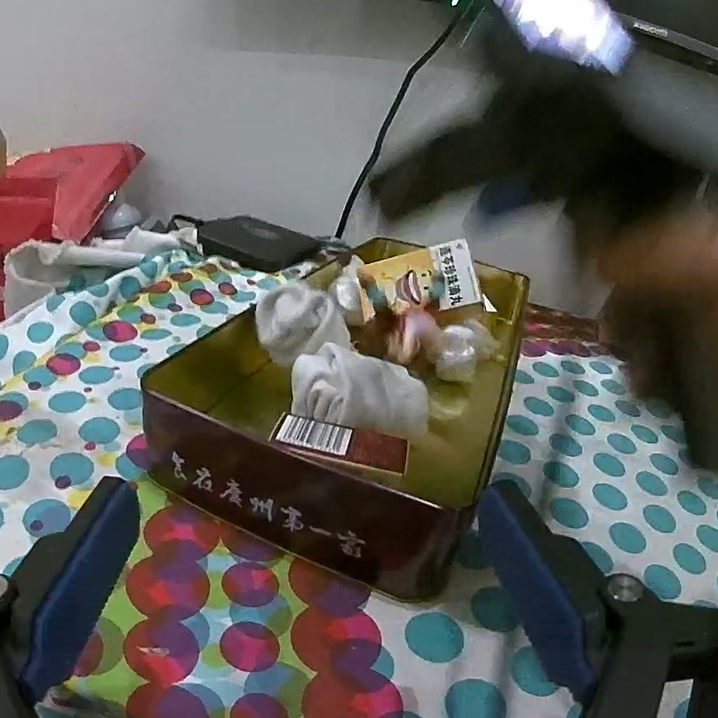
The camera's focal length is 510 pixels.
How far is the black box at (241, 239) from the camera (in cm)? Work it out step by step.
Physical size: about 13.3 cm
Edges: (195, 224), (306, 260)
Size in the image = sqrt((306 - 195)^2 + (260 - 224)^2) = 117 px
Depth = focal length * physical size / size in the image = 510 * 13.3 / 117 = 58.0 cm
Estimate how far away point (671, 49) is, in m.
0.318
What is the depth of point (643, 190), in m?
0.118
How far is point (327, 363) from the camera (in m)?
0.261
